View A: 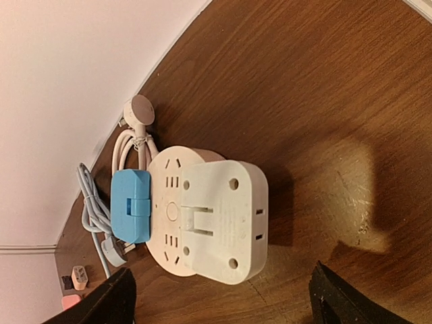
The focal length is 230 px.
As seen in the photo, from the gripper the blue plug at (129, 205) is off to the left.
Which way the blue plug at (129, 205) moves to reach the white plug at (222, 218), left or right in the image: right.
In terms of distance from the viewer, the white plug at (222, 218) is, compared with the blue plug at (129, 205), closer.
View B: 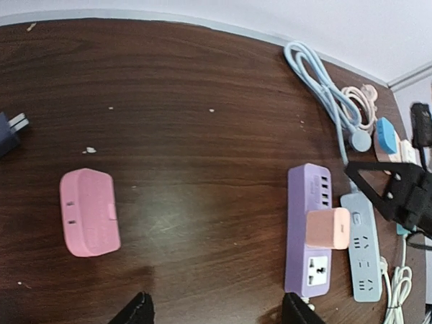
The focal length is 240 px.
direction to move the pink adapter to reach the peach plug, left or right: right
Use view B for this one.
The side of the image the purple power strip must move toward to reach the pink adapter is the left.
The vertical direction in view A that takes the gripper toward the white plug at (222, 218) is up.
